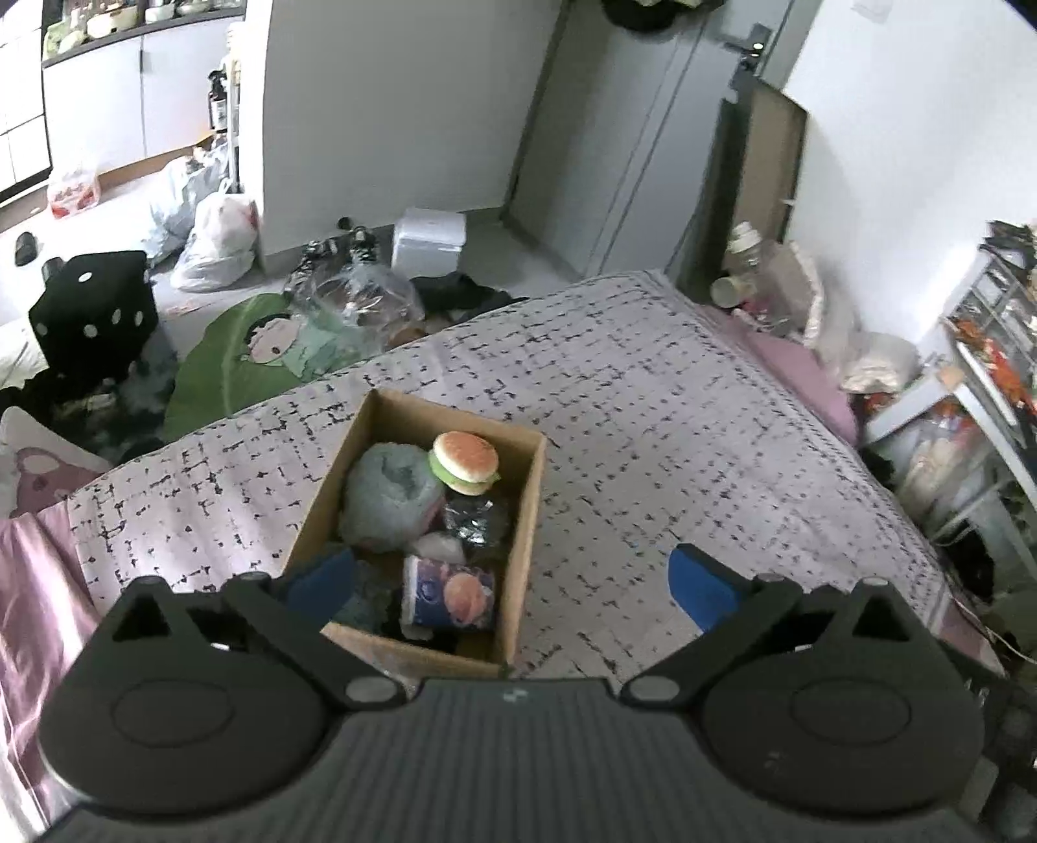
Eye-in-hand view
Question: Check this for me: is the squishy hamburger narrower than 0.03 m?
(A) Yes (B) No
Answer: B

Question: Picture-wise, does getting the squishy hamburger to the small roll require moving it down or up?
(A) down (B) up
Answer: A

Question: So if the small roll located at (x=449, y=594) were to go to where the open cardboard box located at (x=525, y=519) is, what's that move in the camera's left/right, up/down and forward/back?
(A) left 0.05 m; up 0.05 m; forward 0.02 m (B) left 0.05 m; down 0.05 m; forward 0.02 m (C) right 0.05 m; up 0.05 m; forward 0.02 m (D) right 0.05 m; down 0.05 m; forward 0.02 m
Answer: C

